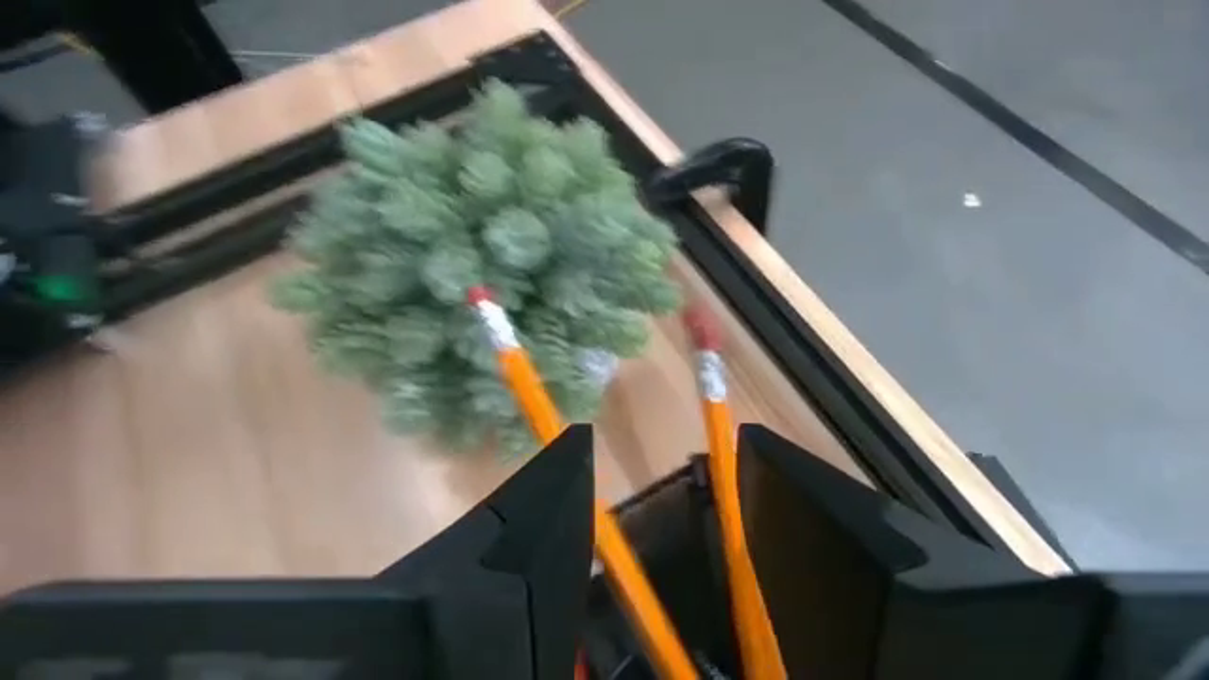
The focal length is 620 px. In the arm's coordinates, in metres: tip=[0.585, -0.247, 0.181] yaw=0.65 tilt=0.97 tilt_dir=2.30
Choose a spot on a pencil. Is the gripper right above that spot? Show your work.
Pencil: at (624, 569)
Spot straight below the gripper: (684, 574)
Error right in the image ≈ -0.017 m
Error up in the image ≈ -0.001 m
Image right, in the arm's axes = (cos(yaw), sin(yaw)) = (cos(0.65), sin(0.65)) = (0.796, 0.605)
Image up, in the arm's axes = (-sin(yaw), cos(yaw)) = (-0.605, 0.796)
Move = error right × image right + error up × image up = -0.017 × (0.796, 0.605) + (-0.001) × (-0.605, 0.796) = (-0.013, -0.011) m
Goal = tip + move = (0.585, -0.247) + (-0.013, -0.011) = (0.572, -0.258) m
Distance to move = √((-0.013)² + (-0.011)²) = 0.017 m
Lined up (within 0.02 m)? 0.017 < 0.02, so yes
